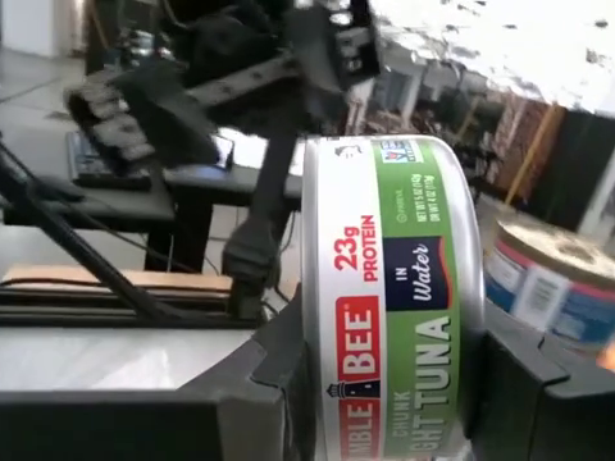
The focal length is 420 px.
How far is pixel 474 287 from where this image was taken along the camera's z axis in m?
0.080

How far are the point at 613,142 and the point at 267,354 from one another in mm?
5201

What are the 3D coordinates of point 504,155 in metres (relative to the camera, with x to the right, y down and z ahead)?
(2.223, -0.846, 4.520)

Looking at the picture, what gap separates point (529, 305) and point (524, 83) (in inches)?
200.45

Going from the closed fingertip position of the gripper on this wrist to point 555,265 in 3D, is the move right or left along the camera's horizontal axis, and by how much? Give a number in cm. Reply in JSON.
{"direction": "right", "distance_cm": 11.7}

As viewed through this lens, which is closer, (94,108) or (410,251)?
(410,251)

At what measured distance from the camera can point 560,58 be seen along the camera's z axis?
4.291 meters

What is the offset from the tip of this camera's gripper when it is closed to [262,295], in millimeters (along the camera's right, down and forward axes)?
(-93, 88, 589)

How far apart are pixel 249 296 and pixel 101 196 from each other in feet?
1.553

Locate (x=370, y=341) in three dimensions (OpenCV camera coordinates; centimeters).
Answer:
(1.2, 2.1, 7.9)

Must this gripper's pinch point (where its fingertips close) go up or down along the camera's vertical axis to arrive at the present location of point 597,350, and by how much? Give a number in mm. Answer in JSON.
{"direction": "down", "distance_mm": 49}

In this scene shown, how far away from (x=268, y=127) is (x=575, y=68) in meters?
5.226

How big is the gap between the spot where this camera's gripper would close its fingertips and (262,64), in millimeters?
197

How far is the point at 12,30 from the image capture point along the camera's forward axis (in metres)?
4.397

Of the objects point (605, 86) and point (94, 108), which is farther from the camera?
point (605, 86)

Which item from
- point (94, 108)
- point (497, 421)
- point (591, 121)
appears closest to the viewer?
point (497, 421)

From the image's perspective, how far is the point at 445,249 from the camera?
80 millimetres

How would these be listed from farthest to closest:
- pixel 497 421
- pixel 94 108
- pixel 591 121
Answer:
pixel 591 121
pixel 94 108
pixel 497 421

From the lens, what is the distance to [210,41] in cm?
25.4

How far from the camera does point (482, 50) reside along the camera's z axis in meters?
4.465

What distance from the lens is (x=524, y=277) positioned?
223 millimetres

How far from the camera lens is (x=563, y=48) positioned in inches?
167.78

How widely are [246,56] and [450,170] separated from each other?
204 millimetres

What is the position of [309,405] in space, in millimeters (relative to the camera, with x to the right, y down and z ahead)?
(1, 35, 84)

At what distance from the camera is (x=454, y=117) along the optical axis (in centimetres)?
460.4

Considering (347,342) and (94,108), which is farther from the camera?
(94,108)

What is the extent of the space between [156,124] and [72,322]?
0.503 metres
